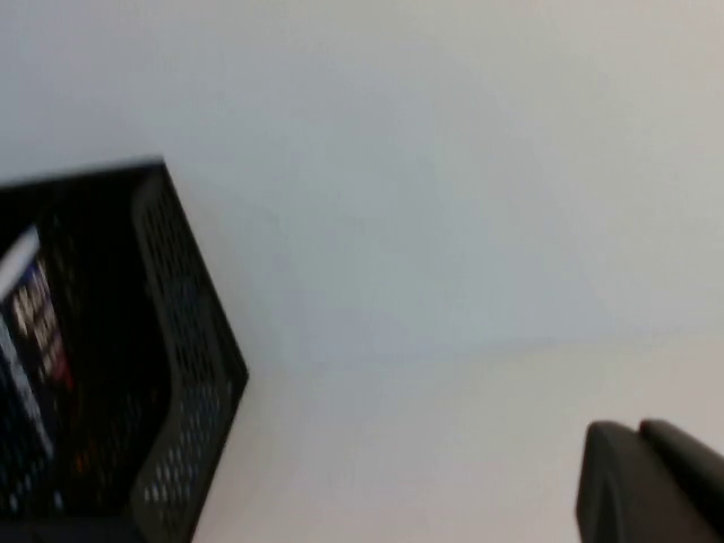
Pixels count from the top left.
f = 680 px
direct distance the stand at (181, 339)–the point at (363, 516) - 21.4 cm
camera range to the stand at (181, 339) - 59.7 cm
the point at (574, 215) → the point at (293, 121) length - 25.8 cm
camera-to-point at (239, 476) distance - 61.4 cm
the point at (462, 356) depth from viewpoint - 69.9 cm
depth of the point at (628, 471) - 9.6 cm
